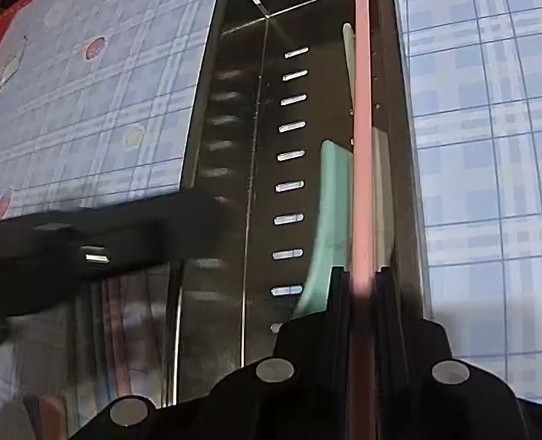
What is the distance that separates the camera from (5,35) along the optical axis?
0.580 m

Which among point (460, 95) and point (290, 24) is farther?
point (290, 24)

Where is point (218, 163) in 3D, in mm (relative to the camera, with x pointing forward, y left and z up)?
(207, 23, 24)

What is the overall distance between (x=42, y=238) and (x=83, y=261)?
12 mm

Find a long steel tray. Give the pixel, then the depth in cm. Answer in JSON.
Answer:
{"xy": [239, 78], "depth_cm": 23.1}

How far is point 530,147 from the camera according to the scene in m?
0.160

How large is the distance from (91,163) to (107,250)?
21.8 centimetres

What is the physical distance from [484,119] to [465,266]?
62mm

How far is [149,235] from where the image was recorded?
12.1 centimetres

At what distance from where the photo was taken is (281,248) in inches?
8.07

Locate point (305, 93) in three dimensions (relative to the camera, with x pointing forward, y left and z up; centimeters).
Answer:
(22.9, -1.6, 6.3)

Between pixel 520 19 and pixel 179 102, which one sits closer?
pixel 520 19

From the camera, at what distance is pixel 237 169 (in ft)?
0.717

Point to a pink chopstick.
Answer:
(362, 109)

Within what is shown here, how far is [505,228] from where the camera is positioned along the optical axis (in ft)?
0.512

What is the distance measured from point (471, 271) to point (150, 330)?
0.156 metres

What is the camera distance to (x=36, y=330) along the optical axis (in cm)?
28.6

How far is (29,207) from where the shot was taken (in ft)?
1.123

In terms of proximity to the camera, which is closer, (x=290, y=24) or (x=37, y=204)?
(x=290, y=24)
